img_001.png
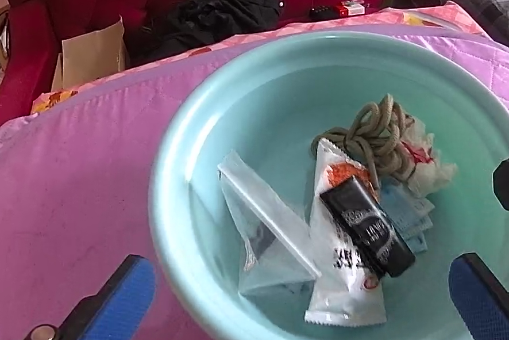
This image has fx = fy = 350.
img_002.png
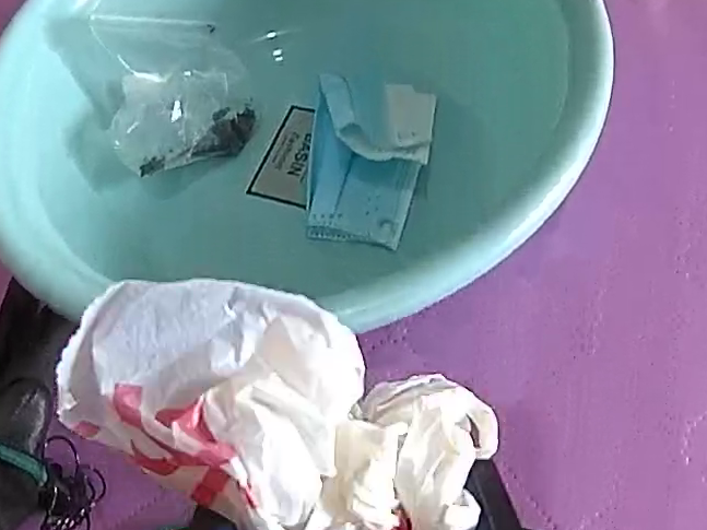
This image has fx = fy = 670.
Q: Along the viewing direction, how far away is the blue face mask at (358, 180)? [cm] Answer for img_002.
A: About 30.6 centimeters
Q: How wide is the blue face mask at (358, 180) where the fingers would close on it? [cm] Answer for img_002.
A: About 5.4 centimeters
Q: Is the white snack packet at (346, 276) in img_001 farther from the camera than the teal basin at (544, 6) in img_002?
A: No
